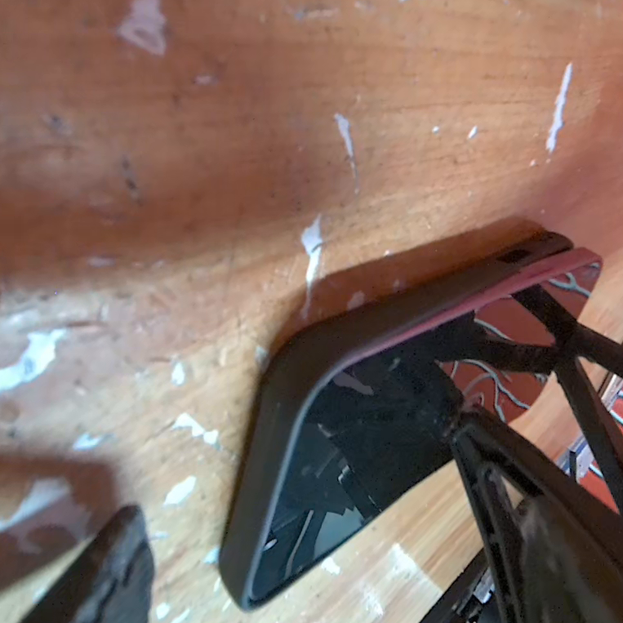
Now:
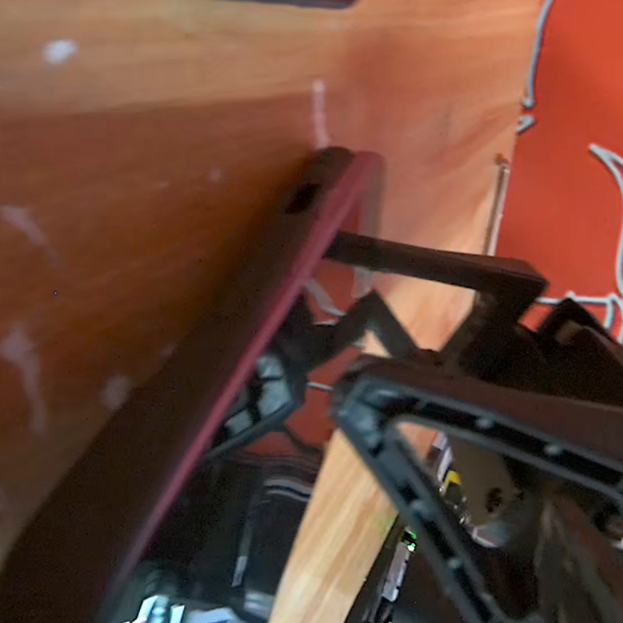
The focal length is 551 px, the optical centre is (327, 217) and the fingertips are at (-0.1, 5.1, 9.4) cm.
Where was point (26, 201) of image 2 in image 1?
[351, 114]
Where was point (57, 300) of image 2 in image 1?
[344, 209]
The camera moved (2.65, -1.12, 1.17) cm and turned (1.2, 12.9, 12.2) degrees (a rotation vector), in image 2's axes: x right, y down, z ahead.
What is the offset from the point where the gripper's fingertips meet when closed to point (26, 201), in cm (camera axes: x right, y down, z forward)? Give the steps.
Match in image 1: (351, 114)
Lens distortion: small
Corrected for the turn = (351, 114) rotated by (-1.2, -12.9, -12.2) degrees = (205, 134)
Parallax in x = 205 - 26 = 179 px
Pixels from centre = 205 - 327 = -122 px
Depth = (focal length * move right - pixels from centre * move ahead) / parallax = (551 * 2.65 - (-122) * 1.17) / 179 = (1460.15 - (-142.74)) / 179 = 1602.89 / 179 = 9.0 cm
Right of the camera = (x - centre x) * depth / focal length = (26 - 327) * 9.0 / 551 = -4.9 cm
Down from the camera = (y - centre y) * depth / focal length = (201 - 217) * 9.0 / 551 = -0.3 cm
From the fingertips = (right, down, depth) - fingertips = (-4.9, -0.3, 9.0) - (-0.1, 5.1, 9.4) = (-4.8, -5.4, -0.4) cm
Between the fingers? no
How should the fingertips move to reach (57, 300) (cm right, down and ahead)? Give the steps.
Match in image 1: (344, 209)
Lens distortion: small
Corrected for the turn = (344, 209) rotated by (-1.2, -12.9, -12.2) degrees = (219, 230)
Parallax in x = 219 - 57 = 162 px
Pixels from centre = 219 - 327 = -108 px
Depth = (focal length * move right - pixels from centre * move ahead) / parallax = (551 * 2.65 - (-108) * 1.17) / 162 = (1460.15 - (-126.36)) / 162 = 1586.51 / 162 = 9.8 cm
Right of the camera = (x - centre x) * depth / focal length = (57 - 327) * 9.8 / 551 = -4.8 cm
Down from the camera = (y - centre y) * depth / focal length = (300 - 217) * 9.8 / 551 = 1.5 cm
From the fingertips = (right, down, depth) - fingertips = (-4.8, 1.5, 9.8) - (-0.1, 5.1, 9.4) = (-4.7, -3.6, 0.4) cm
Between the fingers? no
